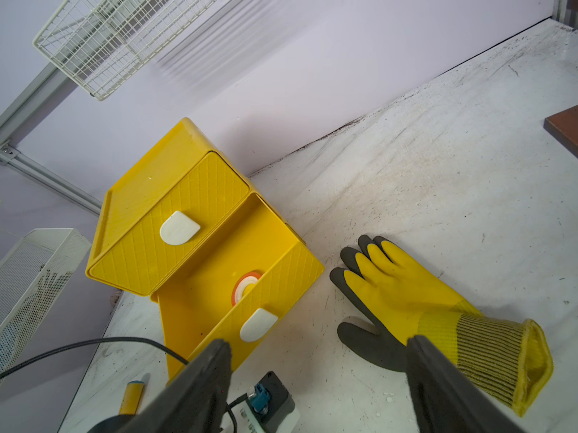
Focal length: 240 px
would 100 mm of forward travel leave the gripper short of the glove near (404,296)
Yes
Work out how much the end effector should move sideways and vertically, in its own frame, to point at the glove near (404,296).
Move the gripper 10.3 cm right and 12.2 cm down.
